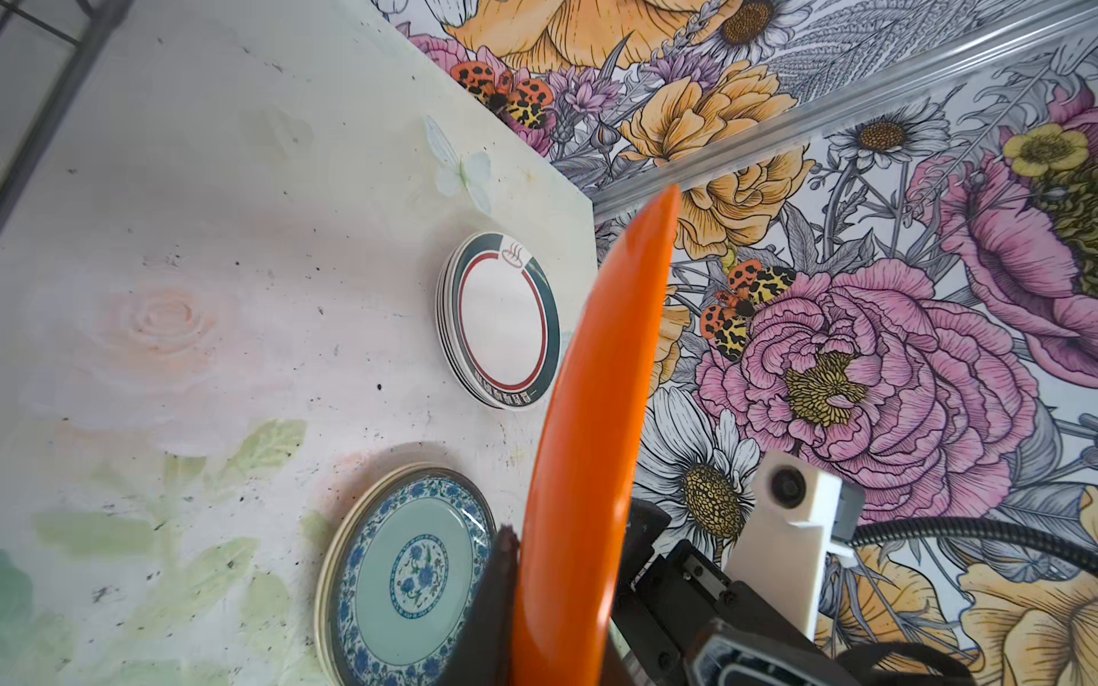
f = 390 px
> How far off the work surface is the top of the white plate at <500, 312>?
1.5 inches
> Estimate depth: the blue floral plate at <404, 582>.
11.7 inches
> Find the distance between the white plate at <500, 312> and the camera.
16.5 inches
